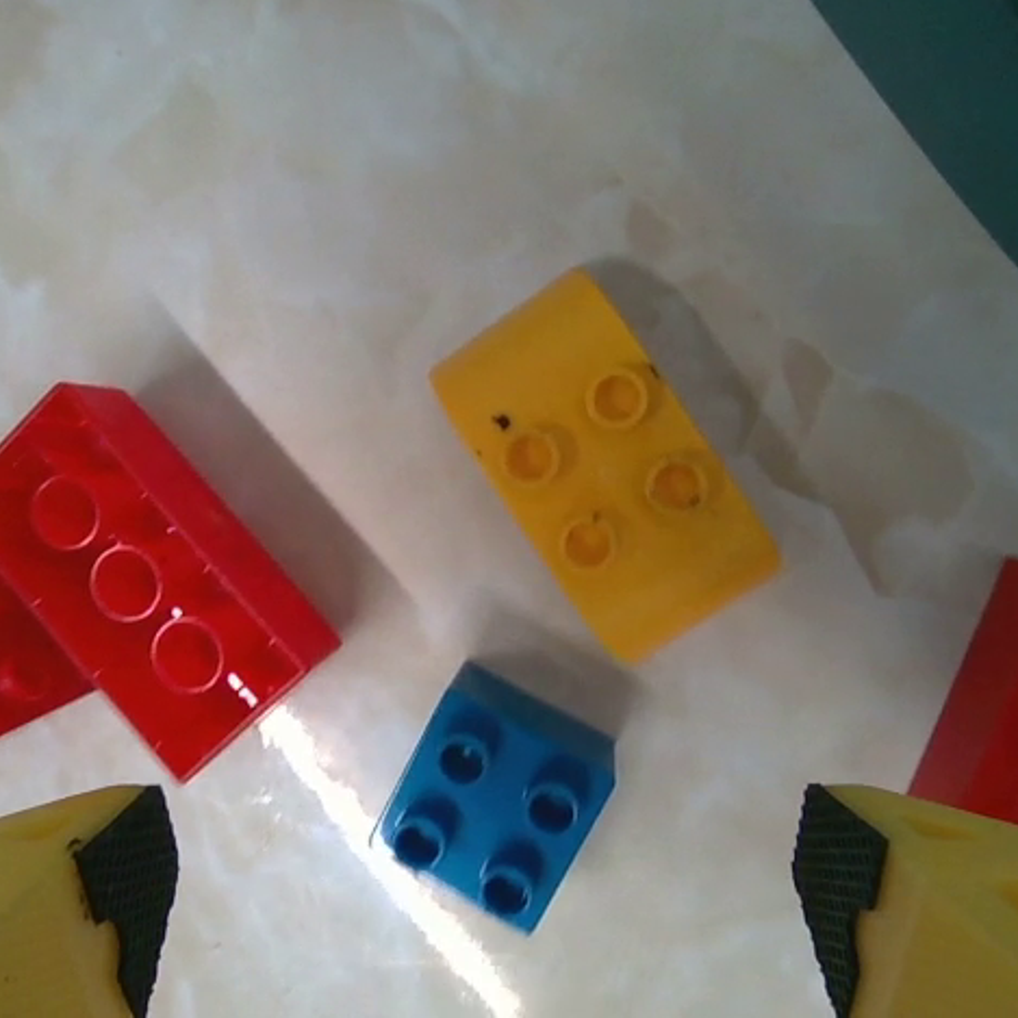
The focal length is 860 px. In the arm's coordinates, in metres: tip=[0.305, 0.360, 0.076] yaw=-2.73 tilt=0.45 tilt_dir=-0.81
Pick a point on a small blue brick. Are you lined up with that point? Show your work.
Small blue brick: at (500, 797)
Where the gripper would land: (532, 709)
Offset right in the image ≈ -0.005 m
Offset up in the image ≈ -0.013 m
Image right, in the arm's axes = (cos(yaw), sin(yaw)) = (cos(-2.73), sin(-2.73)) = (-0.916, -0.400)
Image up, in the arm's axes = (-sin(yaw), cos(yaw)) = (0.400, -0.916)
Move = offset right * image right + offset up * image up = -0.005 * (-0.916, -0.400) + (-0.013) * (0.400, -0.916) = (-0.001, 0.014) m
New position = tip + move = (0.305, 0.360) + (-0.001, 0.014) = (0.304, 0.374) m
Length of the move = sqrt((-0.001)^2 + 0.014^2) = 0.014 m
Lined up (within 0.02 m)? 0.014 < 0.02, so yes
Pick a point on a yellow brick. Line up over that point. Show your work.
Yellow brick: at (602, 465)
Where the gripper would land: (532, 709)
Offset right in the image ≈ 0.012 m
Offset up in the image ≈ 0.040 m
Image right, in the arm's axes = (cos(yaw), sin(yaw)) = (cos(-2.73), sin(-2.73)) = (-0.916, -0.400)
Image up, in the arm's axes = (-sin(yaw), cos(yaw)) = (0.400, -0.916)
Move = offset right * image right + offset up * image up = 0.012 * (-0.916, -0.400) + 0.040 * (0.400, -0.916) = (0.005, -0.041) m
New position = tip + move = (0.305, 0.360) + (0.005, -0.041) = (0.310, 0.319) m
Length of the move = sqrt(0.005^2 + (-0.041)^2) = 0.041 m
Lined up already (within 0.02 m)? 0.041 >= 0.02, so no
